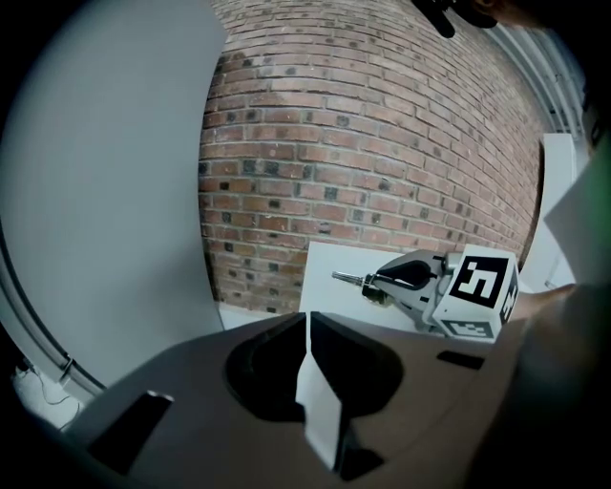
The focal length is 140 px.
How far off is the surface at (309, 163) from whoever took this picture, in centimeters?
37.5cm.
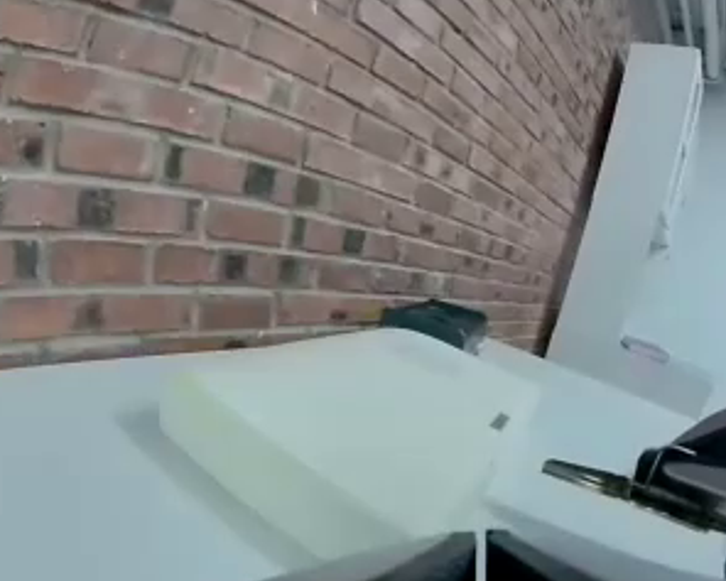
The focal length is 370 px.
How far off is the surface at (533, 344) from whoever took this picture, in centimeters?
127.8cm.
